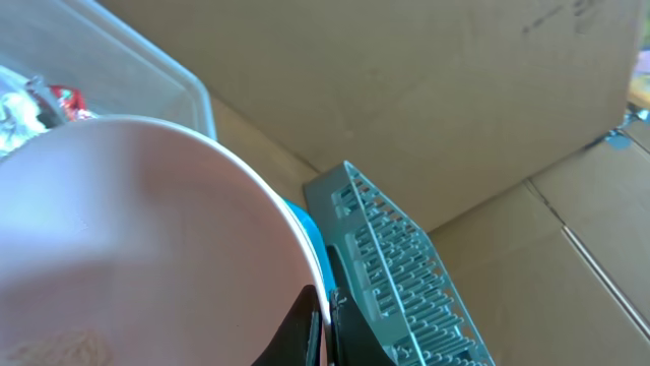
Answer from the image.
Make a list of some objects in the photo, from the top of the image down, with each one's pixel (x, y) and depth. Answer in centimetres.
clear plastic container: [80, 45], 28.2 cm
cardboard box: [445, 106], 77.1 cm
blue plastic object: [310, 227], 58.2 cm
gray plastic basket: [378, 264], 53.3 cm
cardboard box: [553, 268], 100.9 cm

